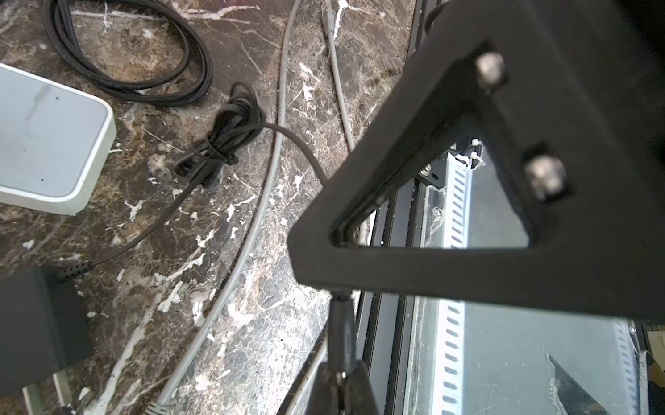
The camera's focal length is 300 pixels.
Camera-to-pixel (117, 257) range?
A) 19cm B) 32cm
Answer: A
Need the farther of pixel (24, 323) and pixel (205, 378) from the camera.
A) pixel (205, 378) B) pixel (24, 323)
Answer: A
Tell me how far into the scene pixel (213, 217) sits, measured from the camera.
A) 15cm B) 7cm C) 10cm D) 23cm
Answer: D
